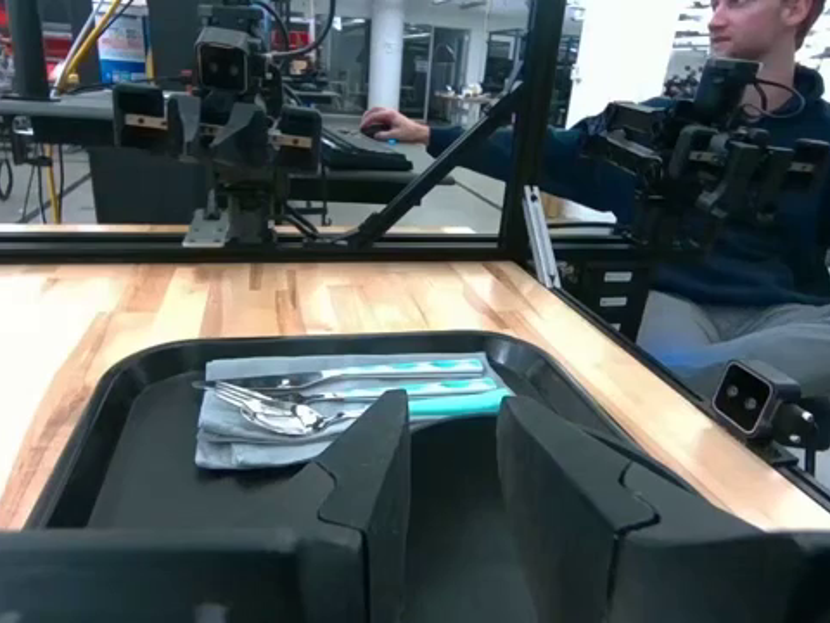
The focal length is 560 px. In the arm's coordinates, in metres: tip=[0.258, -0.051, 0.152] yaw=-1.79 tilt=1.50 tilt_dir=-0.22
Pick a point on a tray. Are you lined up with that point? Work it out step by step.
Tray: at (125, 461)
Where the gripper would land, going straight down: below the image
Offset right in the image ≈ -0.175 m
Offset up in the image ≈ 0.194 m
Image right, in the arm's axes = (cos(yaw), sin(yaw)) = (cos(-1.79), sin(-1.79)) = (-0.217, -0.976)
Image up, in the arm's axes = (-sin(yaw), cos(yaw)) = (0.976, -0.217)
Move = offset right × image right + offset up × image up = -0.175 × (-0.217, -0.976) + 0.194 × (0.976, -0.217) = (0.227, 0.129) m
Goal = tip + move = (0.258, -0.051) + (0.227, 0.129) = (0.485, 0.078) m
Length of the move = √(0.227² + 0.129²) = 0.261 m
Lined up (within 0.02 m)? 0.261 ≥ 0.02, so no
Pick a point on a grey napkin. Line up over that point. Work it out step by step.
Grey napkin: at (236, 443)
Where the gripper would land, going straight down: below the image
Offset right in the image ≈ -0.108 m
Offset up in the image ≈ 0.202 m
Image right, in the arm's axes = (cos(yaw), sin(yaw)) = (cos(-1.79), sin(-1.79)) = (-0.217, -0.976)
Image up, in the arm's axes = (-sin(yaw), cos(yaw)) = (0.976, -0.217)
Move = offset right × image right + offset up × image up = -0.108 × (-0.217, -0.976) + 0.202 × (0.976, -0.217) = (0.221, 0.062) m
Goal = tip + move = (0.258, -0.051) + (0.221, 0.062) = (0.479, 0.011) m
Length of the move = √(0.221² + 0.062²) = 0.230 m
Lined up already (within 0.02 m)? 0.230 ≥ 0.02, so no
